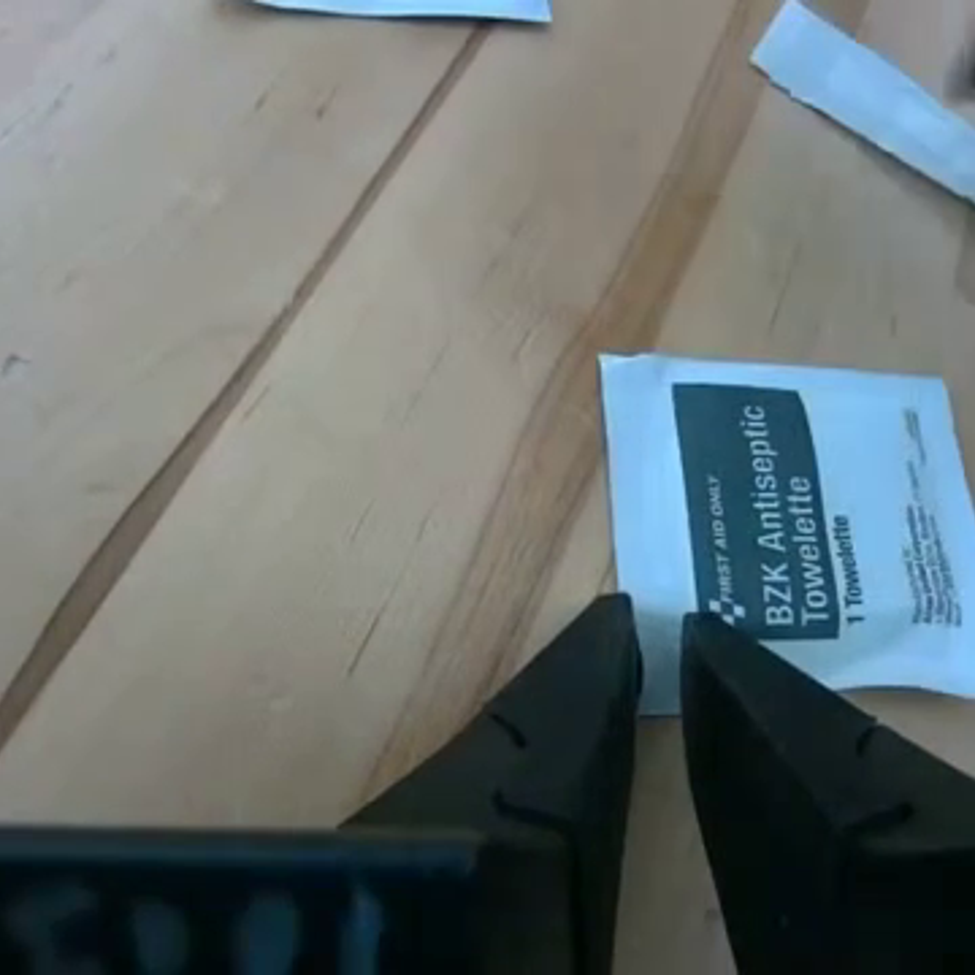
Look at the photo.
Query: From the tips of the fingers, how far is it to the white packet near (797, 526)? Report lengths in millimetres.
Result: Around 30 millimeters.
